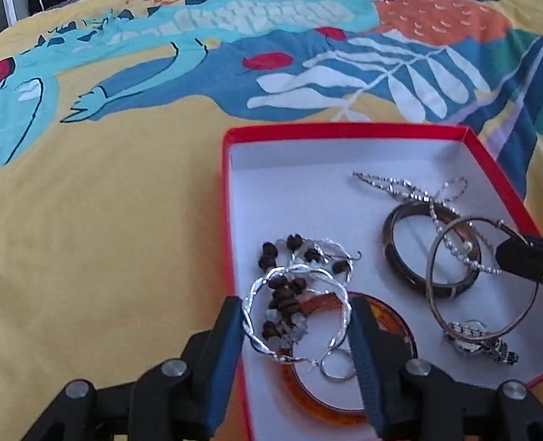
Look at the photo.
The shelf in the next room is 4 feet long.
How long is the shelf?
The shelf is 4 feet long.
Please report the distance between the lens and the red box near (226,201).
approximately 19.3 centimetres
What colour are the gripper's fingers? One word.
Black
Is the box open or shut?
Open
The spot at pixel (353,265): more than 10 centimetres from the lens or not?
yes
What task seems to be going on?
Picking up or placing bracelets
